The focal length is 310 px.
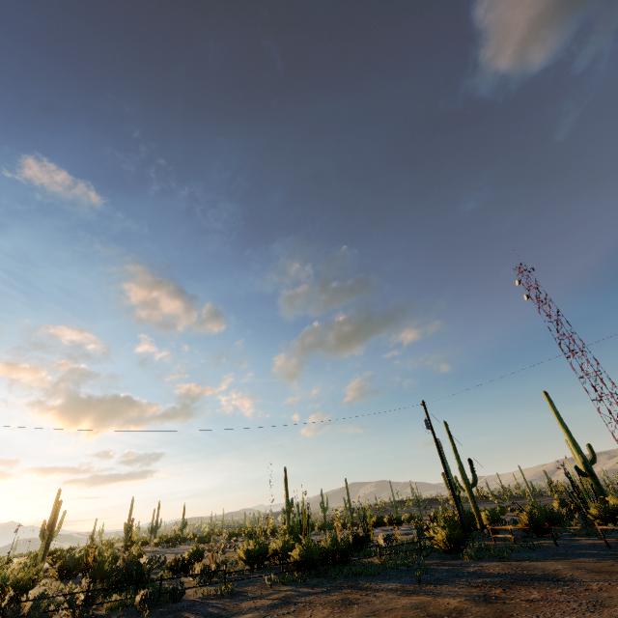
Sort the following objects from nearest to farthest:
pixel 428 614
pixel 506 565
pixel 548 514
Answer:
1. pixel 428 614
2. pixel 506 565
3. pixel 548 514

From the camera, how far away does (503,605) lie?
7.98 meters

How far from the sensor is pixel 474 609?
7.96 m

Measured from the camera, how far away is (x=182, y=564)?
21.7 metres

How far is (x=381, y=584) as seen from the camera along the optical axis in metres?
11.8

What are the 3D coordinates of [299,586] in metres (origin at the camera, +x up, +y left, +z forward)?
(-12.01, 0.40, 13.37)

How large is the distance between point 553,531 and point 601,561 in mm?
10218

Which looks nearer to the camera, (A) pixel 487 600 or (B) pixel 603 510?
(A) pixel 487 600

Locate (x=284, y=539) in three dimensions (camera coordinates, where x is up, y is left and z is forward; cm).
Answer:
(-1627, 174, 2183)

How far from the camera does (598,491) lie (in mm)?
22250

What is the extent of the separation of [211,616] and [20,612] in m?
7.52

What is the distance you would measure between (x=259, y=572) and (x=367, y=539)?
7582 millimetres

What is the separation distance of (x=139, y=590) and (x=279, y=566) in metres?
7.43

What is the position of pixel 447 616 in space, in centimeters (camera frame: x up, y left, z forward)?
(-774, -349, 777)

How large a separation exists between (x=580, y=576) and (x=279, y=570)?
49.1ft

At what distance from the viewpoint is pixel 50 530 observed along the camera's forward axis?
118 feet

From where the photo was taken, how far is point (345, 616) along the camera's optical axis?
8625 millimetres

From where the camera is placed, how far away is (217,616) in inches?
399

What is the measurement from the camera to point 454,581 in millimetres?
11062

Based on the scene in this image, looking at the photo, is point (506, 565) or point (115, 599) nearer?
point (506, 565)

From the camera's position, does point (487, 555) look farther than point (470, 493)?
No

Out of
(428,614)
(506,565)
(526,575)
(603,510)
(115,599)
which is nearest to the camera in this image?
(428,614)

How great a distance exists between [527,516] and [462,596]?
15828 mm
